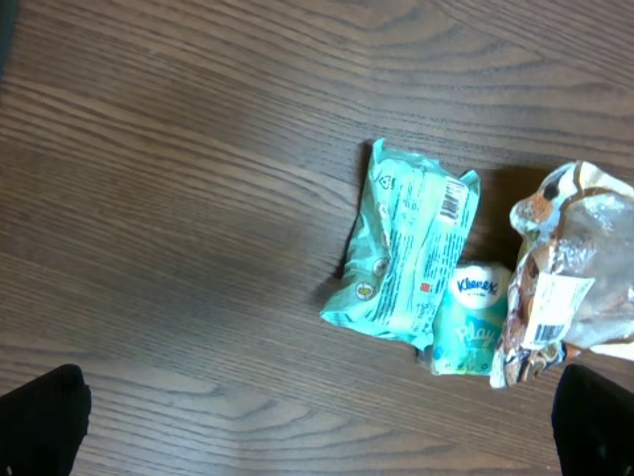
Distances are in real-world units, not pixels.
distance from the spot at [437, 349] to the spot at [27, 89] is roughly 30.8 cm
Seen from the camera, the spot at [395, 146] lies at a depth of 29.1 cm.
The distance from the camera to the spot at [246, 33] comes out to 26.9 cm.
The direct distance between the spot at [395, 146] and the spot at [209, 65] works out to 13.2 cm.
